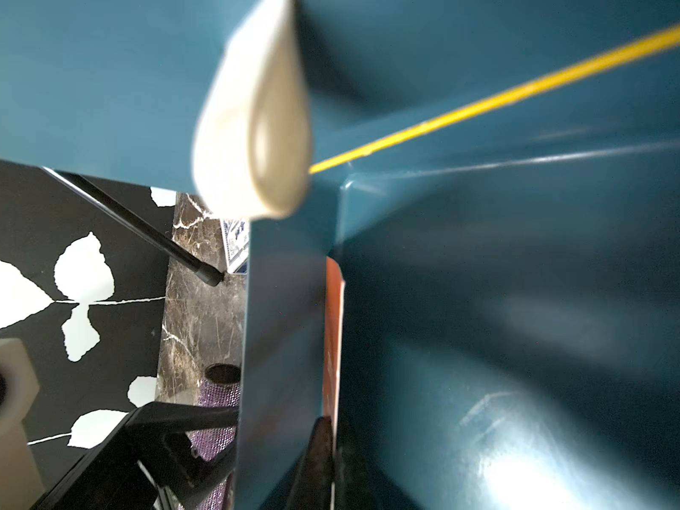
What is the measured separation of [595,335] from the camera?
0.09 m

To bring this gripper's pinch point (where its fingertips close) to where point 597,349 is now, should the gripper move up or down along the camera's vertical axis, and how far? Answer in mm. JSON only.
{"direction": "up", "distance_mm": 27}

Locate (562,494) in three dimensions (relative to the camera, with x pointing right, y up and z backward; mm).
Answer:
(72, -73, -94)

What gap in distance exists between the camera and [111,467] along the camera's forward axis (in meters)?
0.14

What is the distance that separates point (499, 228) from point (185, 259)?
0.28 meters

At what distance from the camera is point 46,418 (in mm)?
447

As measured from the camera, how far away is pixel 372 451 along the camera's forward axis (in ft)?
0.46

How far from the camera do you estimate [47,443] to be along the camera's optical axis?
455mm

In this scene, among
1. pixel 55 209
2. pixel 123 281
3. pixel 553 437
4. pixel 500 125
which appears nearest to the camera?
pixel 500 125

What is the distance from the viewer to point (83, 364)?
0.46m

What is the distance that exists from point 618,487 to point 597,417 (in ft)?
0.06

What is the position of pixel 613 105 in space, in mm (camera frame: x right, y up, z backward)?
(57, 29, -63)

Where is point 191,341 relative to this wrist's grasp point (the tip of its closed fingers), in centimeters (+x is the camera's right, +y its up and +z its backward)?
(-19.7, -5.6, -28.0)

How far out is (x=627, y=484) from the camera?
84 mm

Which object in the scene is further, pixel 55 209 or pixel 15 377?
pixel 55 209

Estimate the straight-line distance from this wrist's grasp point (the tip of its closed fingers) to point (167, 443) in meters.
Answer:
0.12

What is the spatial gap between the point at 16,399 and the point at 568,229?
0.666 feet

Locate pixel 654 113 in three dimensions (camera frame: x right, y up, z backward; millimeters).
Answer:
(67, 28, -64)

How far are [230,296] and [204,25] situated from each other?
274 millimetres

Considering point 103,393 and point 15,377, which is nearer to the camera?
point 15,377

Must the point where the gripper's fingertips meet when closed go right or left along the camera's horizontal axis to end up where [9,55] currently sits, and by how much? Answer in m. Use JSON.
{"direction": "left", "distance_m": 0.053}

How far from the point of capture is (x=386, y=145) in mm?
85

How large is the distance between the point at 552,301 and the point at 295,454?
13.6cm

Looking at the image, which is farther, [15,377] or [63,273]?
[63,273]

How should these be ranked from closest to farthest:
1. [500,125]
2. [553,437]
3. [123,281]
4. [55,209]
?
[500,125]
[553,437]
[55,209]
[123,281]

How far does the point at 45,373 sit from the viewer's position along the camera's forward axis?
1.424ft

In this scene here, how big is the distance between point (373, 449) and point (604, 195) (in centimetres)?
13.3
